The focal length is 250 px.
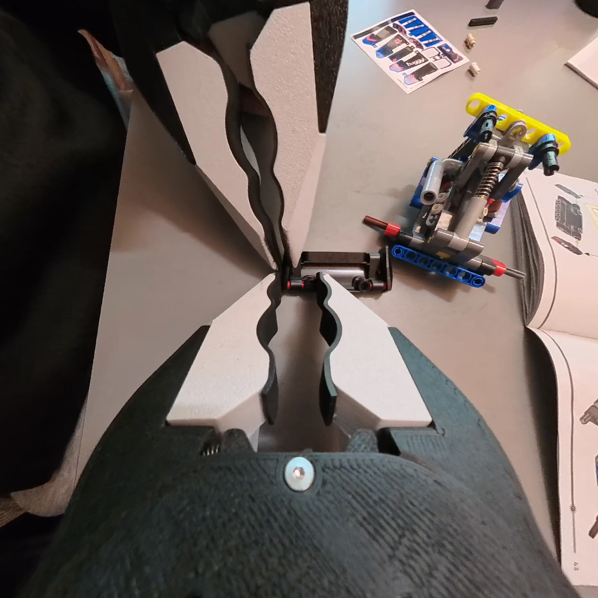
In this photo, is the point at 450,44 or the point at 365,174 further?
the point at 450,44

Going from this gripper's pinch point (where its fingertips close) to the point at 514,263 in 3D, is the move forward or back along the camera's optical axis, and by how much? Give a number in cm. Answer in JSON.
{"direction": "forward", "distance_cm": 2.4}

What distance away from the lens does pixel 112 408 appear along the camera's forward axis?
0.418 ft

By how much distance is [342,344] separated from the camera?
0.09m

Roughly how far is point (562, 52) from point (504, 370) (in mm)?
336

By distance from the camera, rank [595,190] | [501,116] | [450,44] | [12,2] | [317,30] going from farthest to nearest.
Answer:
[450,44], [595,190], [12,2], [501,116], [317,30]

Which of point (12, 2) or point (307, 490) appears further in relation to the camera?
point (12, 2)

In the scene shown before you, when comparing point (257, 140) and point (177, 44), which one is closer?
point (177, 44)

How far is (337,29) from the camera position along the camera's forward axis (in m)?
0.09

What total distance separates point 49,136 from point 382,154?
0.22 metres

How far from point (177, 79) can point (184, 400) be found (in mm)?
126

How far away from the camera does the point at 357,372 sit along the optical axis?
75 millimetres

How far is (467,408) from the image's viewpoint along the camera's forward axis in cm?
6.6

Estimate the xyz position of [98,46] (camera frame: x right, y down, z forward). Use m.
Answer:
(-0.169, -0.213, 0.211)

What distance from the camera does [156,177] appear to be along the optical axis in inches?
6.54

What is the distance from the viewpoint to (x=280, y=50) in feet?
0.32

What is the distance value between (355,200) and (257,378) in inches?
5.87

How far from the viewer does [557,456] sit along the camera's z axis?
5.64 inches

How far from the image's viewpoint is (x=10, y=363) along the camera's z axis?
131 mm

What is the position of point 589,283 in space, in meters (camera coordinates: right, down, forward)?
(0.185, -0.010, 0.159)

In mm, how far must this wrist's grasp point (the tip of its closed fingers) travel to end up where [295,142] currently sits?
69

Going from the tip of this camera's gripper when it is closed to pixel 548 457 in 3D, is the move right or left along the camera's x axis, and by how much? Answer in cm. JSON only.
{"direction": "right", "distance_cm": 14.2}

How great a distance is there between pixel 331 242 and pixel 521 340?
138 millimetres

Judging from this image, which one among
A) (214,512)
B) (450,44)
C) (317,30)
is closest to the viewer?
(214,512)

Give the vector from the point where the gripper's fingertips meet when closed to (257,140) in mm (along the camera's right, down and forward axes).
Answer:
(-30, -101, 30)

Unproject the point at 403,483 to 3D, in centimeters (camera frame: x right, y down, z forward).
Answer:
(2.0, 3.6, 4.8)

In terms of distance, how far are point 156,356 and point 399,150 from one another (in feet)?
0.72
